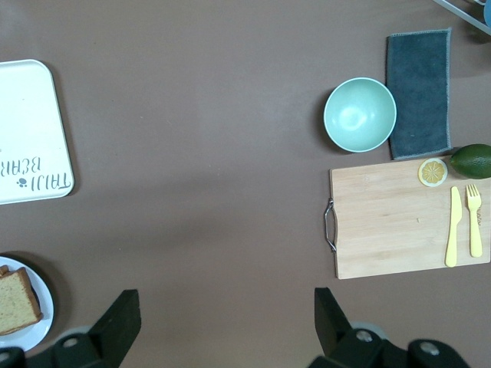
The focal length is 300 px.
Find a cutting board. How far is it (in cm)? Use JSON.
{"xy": [399, 218], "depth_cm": 61.1}
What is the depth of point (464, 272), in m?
0.640
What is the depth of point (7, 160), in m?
0.588
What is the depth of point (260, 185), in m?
0.607
